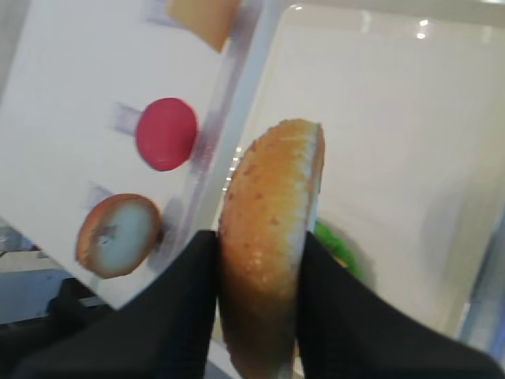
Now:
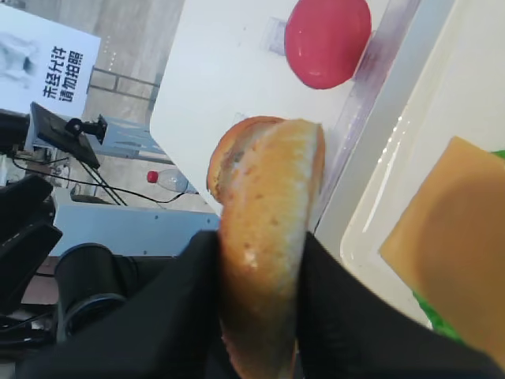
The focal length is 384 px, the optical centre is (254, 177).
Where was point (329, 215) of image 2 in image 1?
hidden
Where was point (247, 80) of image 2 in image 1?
[95, 152]
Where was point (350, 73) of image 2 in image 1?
[187, 157]
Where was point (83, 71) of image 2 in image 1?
out of view
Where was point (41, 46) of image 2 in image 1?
out of view
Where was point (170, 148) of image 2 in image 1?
[10, 215]
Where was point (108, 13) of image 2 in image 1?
out of view
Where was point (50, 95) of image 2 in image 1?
out of view
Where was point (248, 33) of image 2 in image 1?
[92, 110]
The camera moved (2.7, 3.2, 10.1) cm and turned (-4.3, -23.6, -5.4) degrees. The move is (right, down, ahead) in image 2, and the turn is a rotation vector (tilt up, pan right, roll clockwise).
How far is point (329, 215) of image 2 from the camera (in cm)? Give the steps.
In image 1: hidden, so can't triangulate
Estimated depth ≈ 31.0 cm
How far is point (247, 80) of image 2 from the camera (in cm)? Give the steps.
In image 1: (95, 152)
Lens distortion: small
Corrected for the turn = (95, 152) rotated by (4.3, 23.6, 5.4) degrees = (265, 119)
Parallax in y = 119 - 80 = 39 px
Pixels from centre = 119 - 177 = -58 px
Depth = (focal length × move down - pixels from centre × move ahead) / parallax = (384 × 3.2 - (-58) × 10.1) / 39 = (1228.8 - (-585.8)) / 39 = 1814.6 / 39 = 46.5 cm
